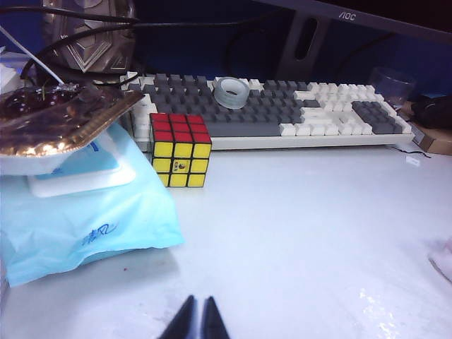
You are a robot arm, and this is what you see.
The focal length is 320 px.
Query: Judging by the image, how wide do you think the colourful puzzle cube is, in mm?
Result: 55 mm
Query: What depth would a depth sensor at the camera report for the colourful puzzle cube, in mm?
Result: 300 mm
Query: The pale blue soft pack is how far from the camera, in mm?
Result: 213 mm
